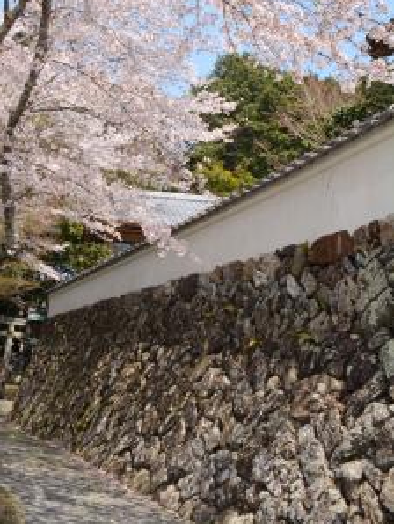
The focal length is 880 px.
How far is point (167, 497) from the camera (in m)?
8.945
